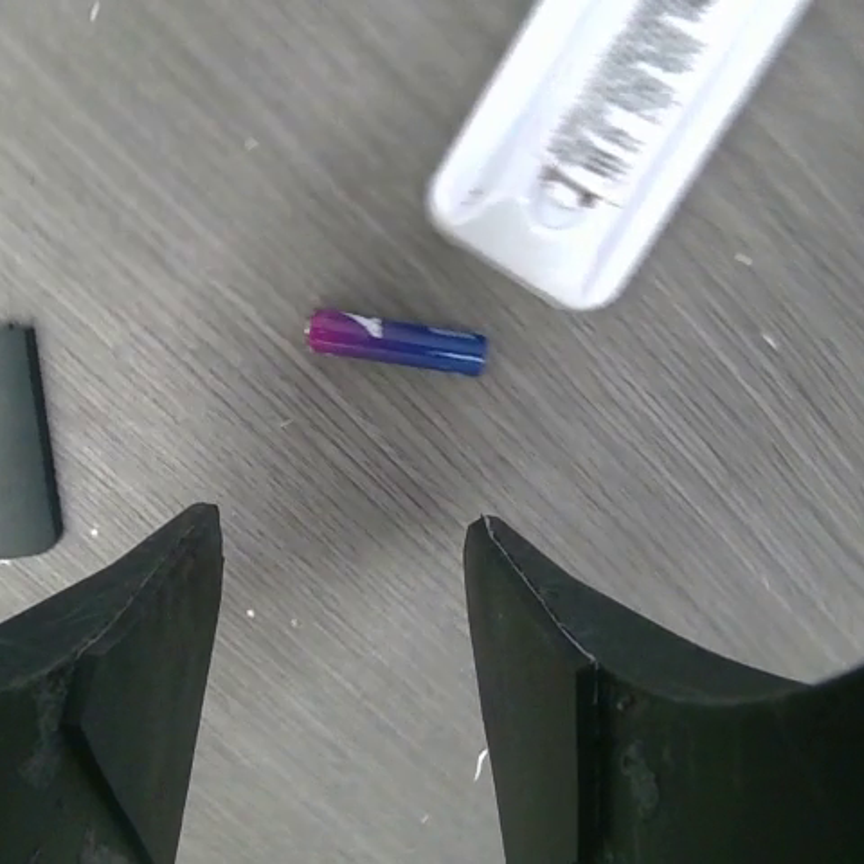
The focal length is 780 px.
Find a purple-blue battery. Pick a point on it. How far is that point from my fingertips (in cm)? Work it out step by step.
Where the fingertips would meet: pixel (341, 522), depth ≈ 14.9 cm
Purple-blue battery: pixel (344, 333), depth ≈ 18.2 cm
Forward = object depth − fingertip depth = 18.2 − 14.9 = 3.3 cm
Right of the fingertips ≈ 0.0 cm
Down from the fingertips ≈ -4.0 cm
Straight-line distance = √(forward² + right² + down²) = √(3.3² + 0.0² + (-4.0)²) = 5.2 cm
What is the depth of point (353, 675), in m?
0.208
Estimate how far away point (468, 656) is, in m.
0.209
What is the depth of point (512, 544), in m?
0.121
